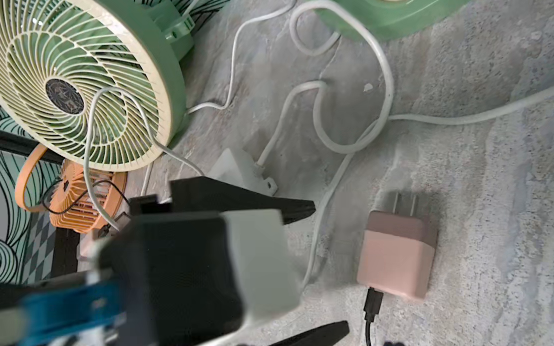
Prompt: Looking at this photo, what's the depth of pixel (x=506, y=24) (cm)? Write numbers in words.
Response: twenty-three centimetres

Prompt: Please report the distance between the lens and the orange fan located at (x=78, y=208). Report lengths in cm. Write numbers in words.
Response: fifty-six centimetres

Prompt: Estimate how far from the lens pixel (x=352, y=226) is. Report lengths in cm. Write numbers in words.
Response: twenty-seven centimetres

Prompt: From the viewpoint of this shot, is pixel (x=347, y=49) under 70 centimetres away? True or false?
Response: true

Prompt: Distance of pixel (x=418, y=264) from the lens (cm)? Write numbers in words.
Response: twenty-one centimetres

Prompt: in the picture how much farther away pixel (x=193, y=81) is than pixel (x=290, y=161)
Report lengths in cm. Write numbers in words.
Response: nineteen centimetres

Prompt: Report the depth value at pixel (x=354, y=269). Report lengths in cm. Write numbers in words.
Response: twenty-six centimetres

